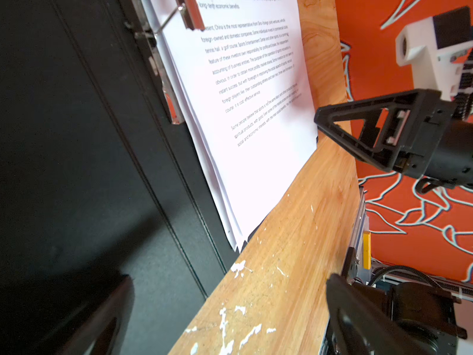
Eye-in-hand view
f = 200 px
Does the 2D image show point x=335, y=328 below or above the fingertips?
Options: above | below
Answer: below
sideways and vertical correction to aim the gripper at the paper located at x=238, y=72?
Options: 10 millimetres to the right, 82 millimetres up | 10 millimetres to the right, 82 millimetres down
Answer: 10 millimetres to the right, 82 millimetres up
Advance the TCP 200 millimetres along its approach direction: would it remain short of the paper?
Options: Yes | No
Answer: No
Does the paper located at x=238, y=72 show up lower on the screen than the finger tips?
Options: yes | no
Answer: no
